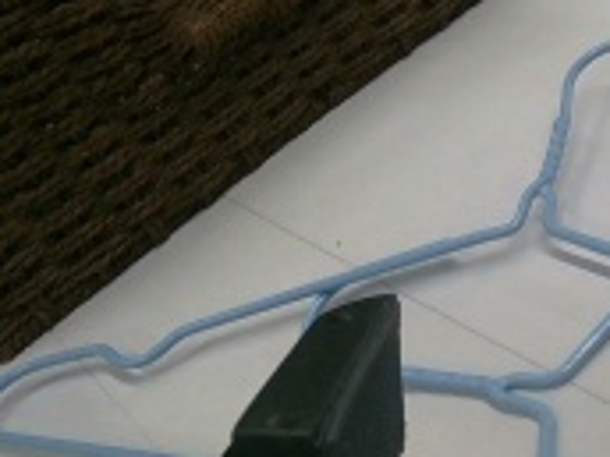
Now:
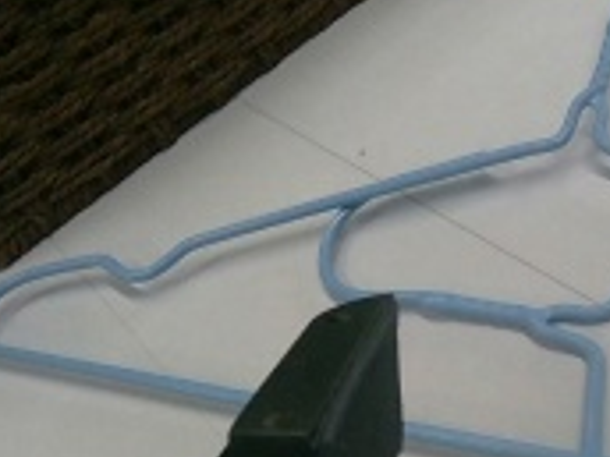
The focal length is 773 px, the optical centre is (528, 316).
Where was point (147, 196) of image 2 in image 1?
[141, 289]
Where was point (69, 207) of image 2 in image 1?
[68, 302]
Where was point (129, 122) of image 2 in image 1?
[125, 222]
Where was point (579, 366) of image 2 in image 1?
[533, 427]
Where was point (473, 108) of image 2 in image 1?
[438, 199]
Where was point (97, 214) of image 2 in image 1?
[95, 307]
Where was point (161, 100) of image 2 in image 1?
[154, 202]
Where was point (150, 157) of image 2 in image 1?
[144, 253]
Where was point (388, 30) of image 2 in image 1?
[361, 131]
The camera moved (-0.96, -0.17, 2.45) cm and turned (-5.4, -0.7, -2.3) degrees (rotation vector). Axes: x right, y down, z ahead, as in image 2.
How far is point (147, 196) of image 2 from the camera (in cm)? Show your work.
In image 1: (141, 289)
Lens distortion: small
Corrected for the turn = (141, 289) rotated by (5.4, 0.7, 2.3) degrees = (152, 201)
Shift in x = 152 - 147 = 5 px, too small to triangulate
Depth ≈ 29.4 cm
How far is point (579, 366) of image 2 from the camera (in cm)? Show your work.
In image 1: (533, 427)
Lens distortion: small
Corrected for the turn = (533, 427) rotated by (5.4, 0.7, 2.3) degrees = (539, 354)
Shift in x = 539 - 579 = -40 px
Pixels from centre = 539 - 528 = 11 px
Depth = (focal length * move right - pixels from centre * move ahead) / shift = (773 * (-0.96) - 11 * 2.45) / (-40) = (-742.08 - 26.95) / (-40) = -769.03 / (-40) = 19.2 cm
